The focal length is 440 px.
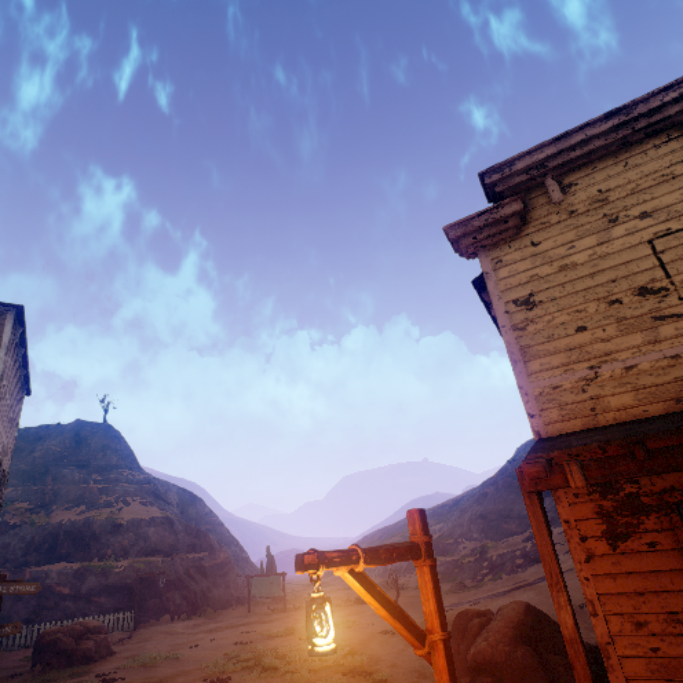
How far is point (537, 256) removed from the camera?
748 cm

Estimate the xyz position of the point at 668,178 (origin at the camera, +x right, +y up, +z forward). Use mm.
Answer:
(4807, 2408, 6940)

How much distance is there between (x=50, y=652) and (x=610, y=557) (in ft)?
65.5

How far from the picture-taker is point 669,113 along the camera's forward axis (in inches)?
278

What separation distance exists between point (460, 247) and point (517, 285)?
121 centimetres

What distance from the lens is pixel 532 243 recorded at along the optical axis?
759cm

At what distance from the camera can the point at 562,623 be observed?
423 cm

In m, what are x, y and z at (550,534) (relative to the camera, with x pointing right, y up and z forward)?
(2.06, -1.94, 4.53)

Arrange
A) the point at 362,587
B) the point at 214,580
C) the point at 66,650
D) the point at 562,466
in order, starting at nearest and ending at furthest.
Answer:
the point at 362,587
the point at 562,466
the point at 66,650
the point at 214,580

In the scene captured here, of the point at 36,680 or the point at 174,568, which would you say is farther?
the point at 174,568

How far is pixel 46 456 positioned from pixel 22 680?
128ft

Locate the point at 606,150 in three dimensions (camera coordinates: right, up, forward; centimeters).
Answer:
(420, 304, 742)

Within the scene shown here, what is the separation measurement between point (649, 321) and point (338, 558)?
547 cm

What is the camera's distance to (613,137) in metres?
7.34

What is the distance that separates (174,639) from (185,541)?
1507cm

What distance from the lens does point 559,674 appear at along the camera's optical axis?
810 centimetres

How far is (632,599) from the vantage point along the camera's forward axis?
5.49 meters

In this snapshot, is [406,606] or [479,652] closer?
[479,652]

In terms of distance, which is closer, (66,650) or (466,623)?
(466,623)

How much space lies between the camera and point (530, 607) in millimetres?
9308

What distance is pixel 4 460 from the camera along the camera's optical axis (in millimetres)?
16111

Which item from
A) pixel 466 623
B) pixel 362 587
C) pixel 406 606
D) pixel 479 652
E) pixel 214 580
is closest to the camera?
pixel 362 587

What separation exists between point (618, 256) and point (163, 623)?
2897cm
